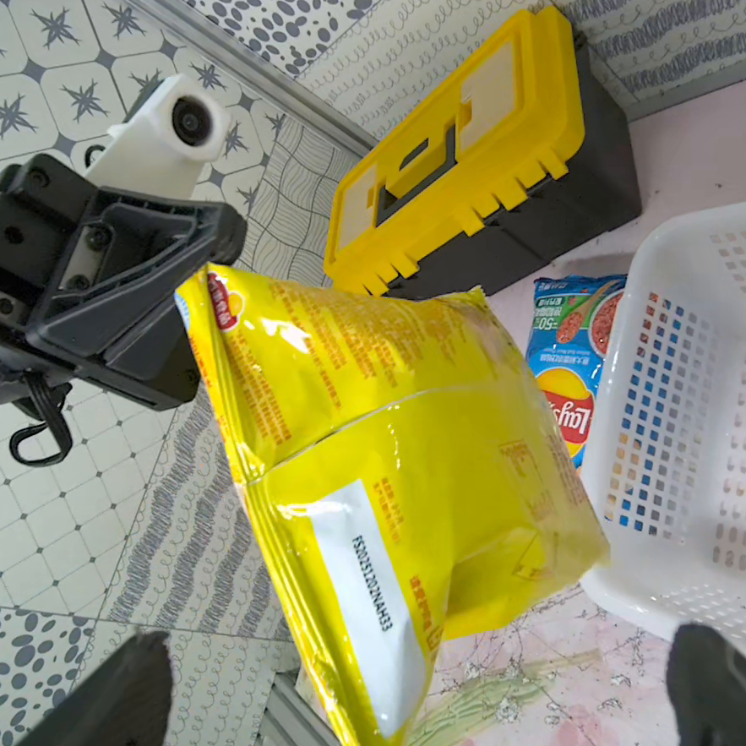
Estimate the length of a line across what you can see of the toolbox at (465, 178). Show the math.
Physical size ≈ 21.7 cm
Edge pixels: (423, 101), (521, 278)
Size in pixels = √((521 - 423)² + (278 - 101)²) = 202 px
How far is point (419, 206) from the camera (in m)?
0.584
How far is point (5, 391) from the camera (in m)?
0.264
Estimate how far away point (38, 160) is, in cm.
22.4
